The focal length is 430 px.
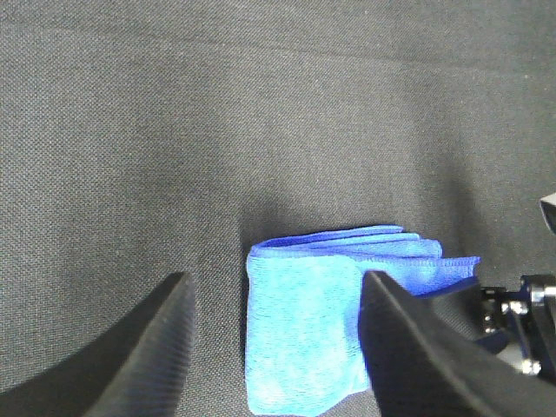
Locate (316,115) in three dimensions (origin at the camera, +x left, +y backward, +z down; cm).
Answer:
(-3.0, -31.7, -5.5)

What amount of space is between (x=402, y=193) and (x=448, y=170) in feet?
0.17

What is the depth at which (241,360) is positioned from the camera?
11.06 inches

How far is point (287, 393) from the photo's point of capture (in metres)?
0.28

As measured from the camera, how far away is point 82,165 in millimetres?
258

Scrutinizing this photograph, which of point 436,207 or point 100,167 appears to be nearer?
point 100,167

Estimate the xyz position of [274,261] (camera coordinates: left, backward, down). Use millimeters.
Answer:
(2, -280, 47)

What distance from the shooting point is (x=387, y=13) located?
350 millimetres

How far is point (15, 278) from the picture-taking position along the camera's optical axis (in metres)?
0.24

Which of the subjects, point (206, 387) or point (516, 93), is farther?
point (516, 93)

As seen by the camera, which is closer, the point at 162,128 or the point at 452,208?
the point at 162,128

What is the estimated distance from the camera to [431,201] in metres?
0.35

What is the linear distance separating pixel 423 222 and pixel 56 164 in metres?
0.27

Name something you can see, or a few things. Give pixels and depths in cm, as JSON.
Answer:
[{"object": "towel", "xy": [305, 329], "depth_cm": 28.3}]

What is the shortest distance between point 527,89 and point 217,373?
1.194 ft

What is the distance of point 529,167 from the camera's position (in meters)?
0.39

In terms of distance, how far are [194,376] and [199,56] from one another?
0.679ft

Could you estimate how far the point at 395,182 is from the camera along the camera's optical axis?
337 mm
